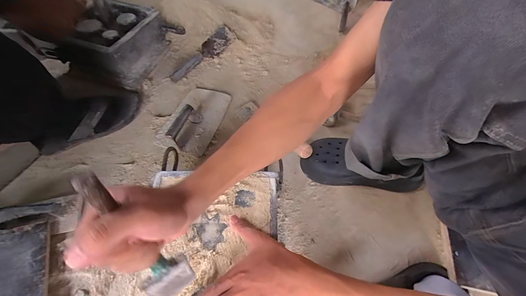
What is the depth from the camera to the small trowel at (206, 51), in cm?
78.7
